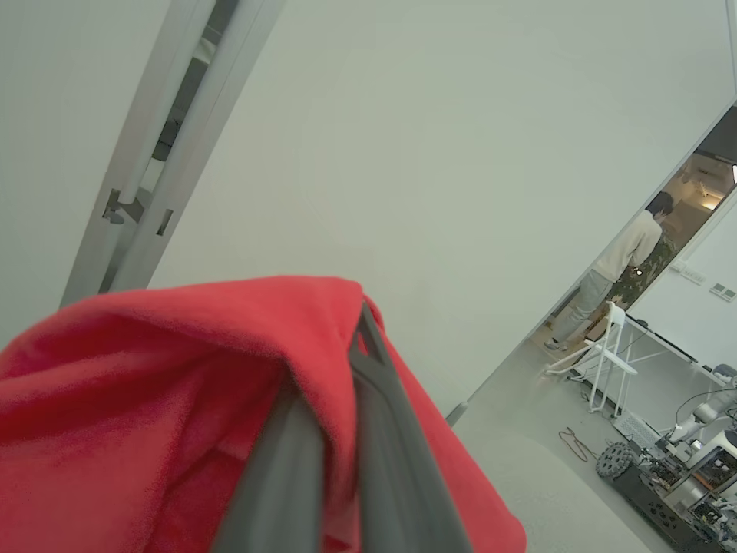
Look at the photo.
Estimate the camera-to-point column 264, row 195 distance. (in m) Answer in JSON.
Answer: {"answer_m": 0.470}
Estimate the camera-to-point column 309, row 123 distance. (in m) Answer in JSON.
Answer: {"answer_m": 0.446}
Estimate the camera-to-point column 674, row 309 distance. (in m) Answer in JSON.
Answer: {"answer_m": 3.177}
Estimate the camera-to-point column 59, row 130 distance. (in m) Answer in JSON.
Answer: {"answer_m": 0.321}
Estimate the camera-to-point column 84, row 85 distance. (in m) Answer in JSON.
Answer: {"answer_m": 0.312}
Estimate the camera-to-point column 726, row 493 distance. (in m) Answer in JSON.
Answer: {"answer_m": 1.709}
